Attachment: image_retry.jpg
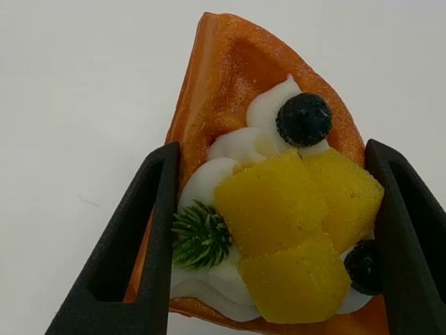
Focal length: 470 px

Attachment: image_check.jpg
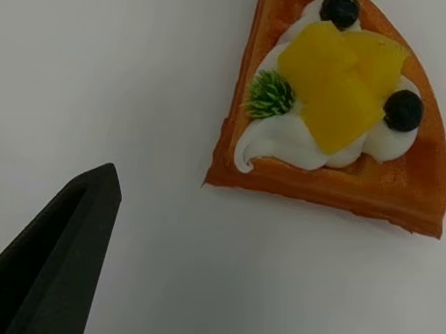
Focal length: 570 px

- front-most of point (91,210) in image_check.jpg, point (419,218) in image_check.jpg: point (91,210) in image_check.jpg
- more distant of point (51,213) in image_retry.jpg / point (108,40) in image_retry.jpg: point (108,40) in image_retry.jpg
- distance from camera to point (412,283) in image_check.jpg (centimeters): 28.3
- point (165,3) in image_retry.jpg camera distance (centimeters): 38.8
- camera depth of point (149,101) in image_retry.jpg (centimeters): 33.1
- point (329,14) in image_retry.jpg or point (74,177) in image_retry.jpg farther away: point (329,14) in image_retry.jpg
